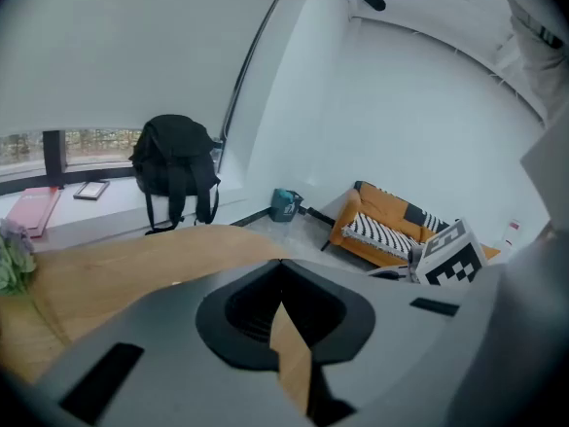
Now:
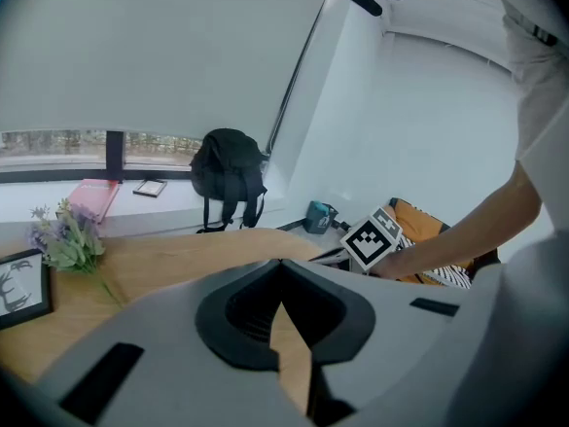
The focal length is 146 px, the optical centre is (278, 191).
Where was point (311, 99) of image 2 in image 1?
[267, 80]
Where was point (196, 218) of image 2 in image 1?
[142, 219]
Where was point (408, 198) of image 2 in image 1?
[372, 181]
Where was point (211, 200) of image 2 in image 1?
[154, 197]
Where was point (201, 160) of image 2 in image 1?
[141, 153]
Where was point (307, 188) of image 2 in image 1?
[268, 175]
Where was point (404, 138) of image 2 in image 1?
[367, 122]
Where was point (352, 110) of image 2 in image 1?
[314, 93]
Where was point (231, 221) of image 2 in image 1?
[181, 218]
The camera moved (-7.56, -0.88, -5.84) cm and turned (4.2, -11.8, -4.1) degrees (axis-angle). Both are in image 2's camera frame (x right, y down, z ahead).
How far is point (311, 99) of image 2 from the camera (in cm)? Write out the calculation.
Same point in image 1: (267, 80)
Lens distortion: too large to triangulate
Estimated depth ≈ 82.4 cm
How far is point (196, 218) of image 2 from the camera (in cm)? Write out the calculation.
Same point in image 1: (142, 219)
Lens distortion: too large to triangulate
Estimated depth ≈ 57.1 cm
